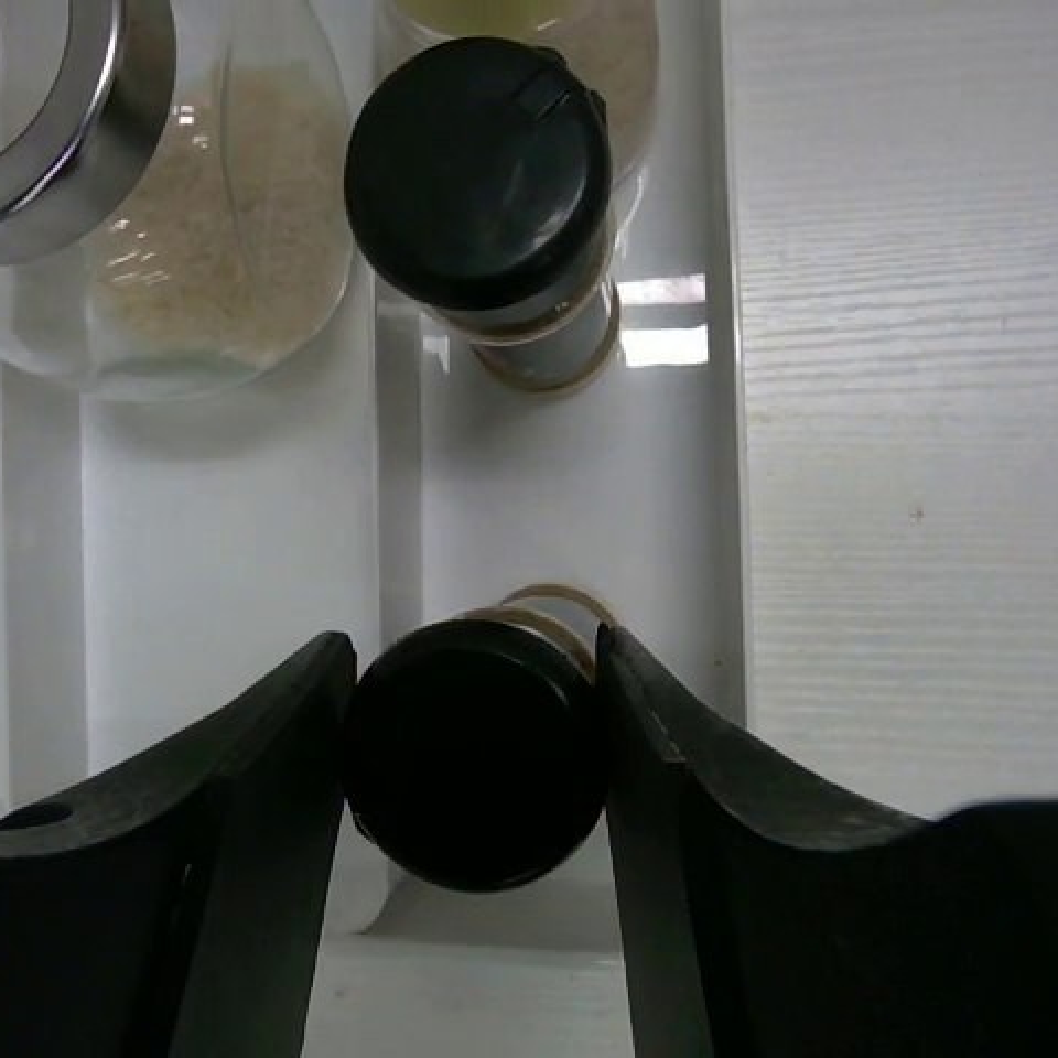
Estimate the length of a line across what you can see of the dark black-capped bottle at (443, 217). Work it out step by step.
Physical span ≈ 3.8 cm
Opposite edges: (352, 222), (609, 210)
Span in the image = sqrt((609 - 352)^2 + (222 - 210)^2) = 257 px
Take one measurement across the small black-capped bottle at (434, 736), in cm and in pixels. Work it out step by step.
Physical span ≈ 3.8 cm
Opposite edges: (342, 733), (602, 742)
Span in the image = sqrt((602 - 342)^2 + (742 - 733)^2) = 260 px
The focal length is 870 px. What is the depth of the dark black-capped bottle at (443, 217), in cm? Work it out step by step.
Distance = focal length * physical span / span in the image = 870 * 3.8 / 257 = 12.9 cm
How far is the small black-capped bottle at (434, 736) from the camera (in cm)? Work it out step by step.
Distance = focal length * physical span / span in the image = 870 * 3.8 / 260 = 12.7 cm
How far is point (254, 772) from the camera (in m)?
0.089
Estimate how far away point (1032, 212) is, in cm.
21.6
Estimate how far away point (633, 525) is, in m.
0.228
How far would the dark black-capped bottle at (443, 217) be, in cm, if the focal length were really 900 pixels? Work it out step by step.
Distance = focal length * physical span / span in the image = 900 * 3.8 / 257 = 13.3 cm
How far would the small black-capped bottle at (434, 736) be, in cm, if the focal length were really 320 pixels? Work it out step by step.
Distance = focal length * physical span / span in the image = 320 * 3.8 / 260 = 4.7 cm
